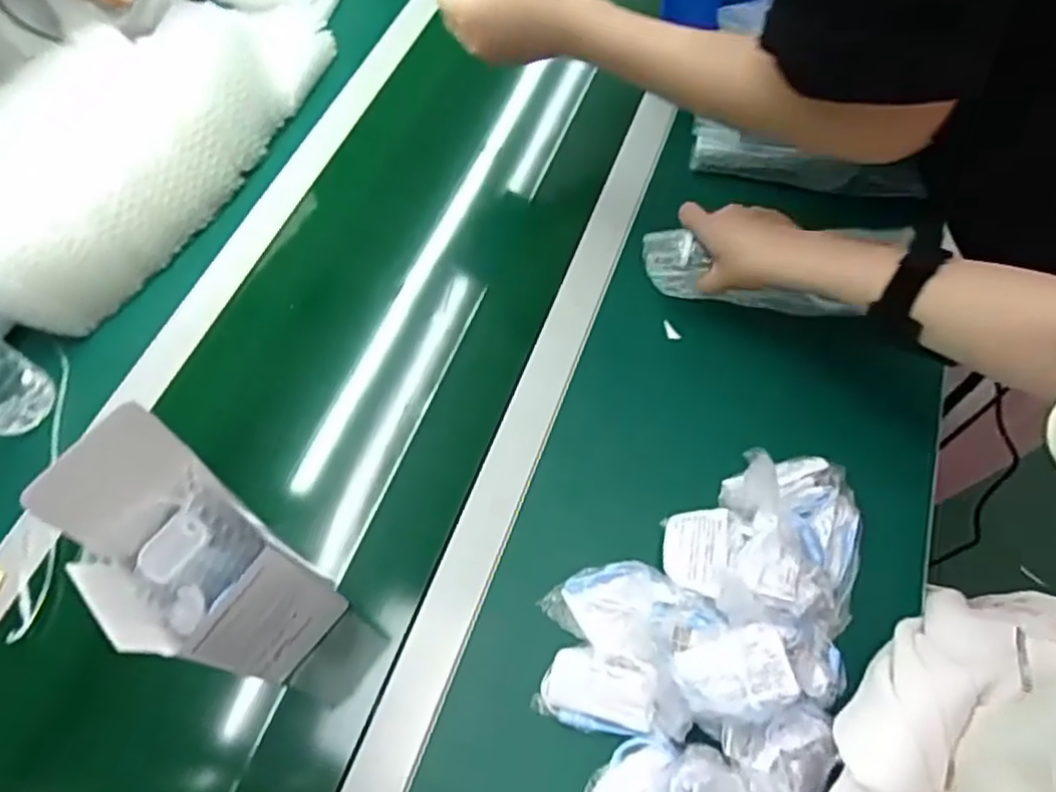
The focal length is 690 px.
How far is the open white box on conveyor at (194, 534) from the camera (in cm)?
41.2
